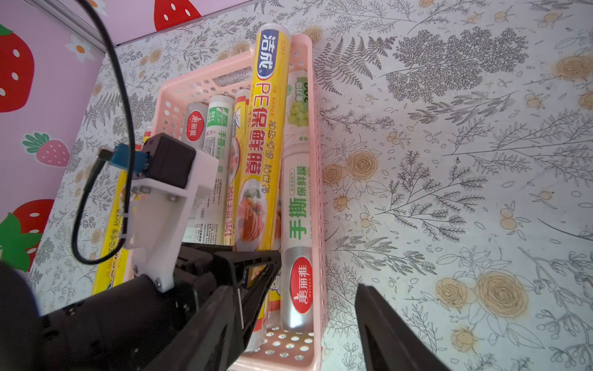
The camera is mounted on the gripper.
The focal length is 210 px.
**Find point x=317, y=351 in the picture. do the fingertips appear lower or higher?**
higher

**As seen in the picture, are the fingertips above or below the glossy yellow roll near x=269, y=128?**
below

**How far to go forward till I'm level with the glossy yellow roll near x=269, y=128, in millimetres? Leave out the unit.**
160

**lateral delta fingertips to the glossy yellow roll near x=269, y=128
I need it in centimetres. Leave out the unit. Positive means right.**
-2.6

